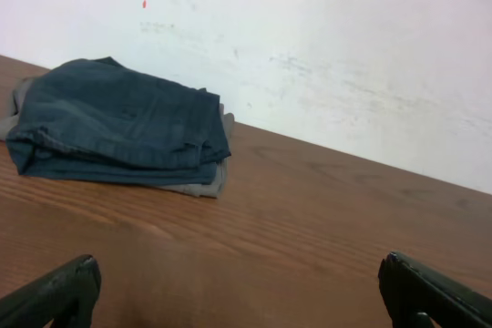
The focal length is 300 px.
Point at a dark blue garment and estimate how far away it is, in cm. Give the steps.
Position in the image: (116, 126)
Opposite edges: (20, 114), (222, 127)
Apparent size = √((222 - 20)² + (127 - 114)²) = 202 px
Physical size ≈ 25.7 cm
Distance = focal length × physical size / apparent size = 300 × 25.7 / 202 = 38.2 cm
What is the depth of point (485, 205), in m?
0.625
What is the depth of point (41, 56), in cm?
54.9
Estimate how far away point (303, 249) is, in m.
0.357
